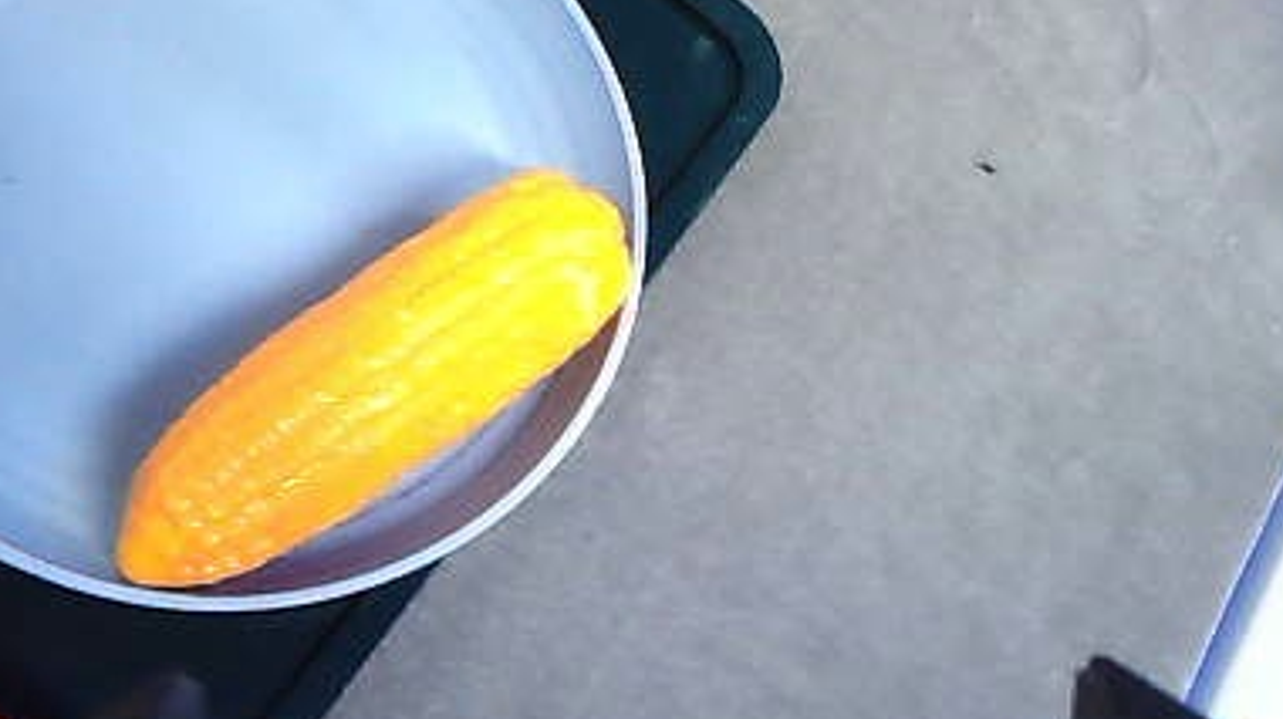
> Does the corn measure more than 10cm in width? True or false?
False.
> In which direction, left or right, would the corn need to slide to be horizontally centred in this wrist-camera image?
right
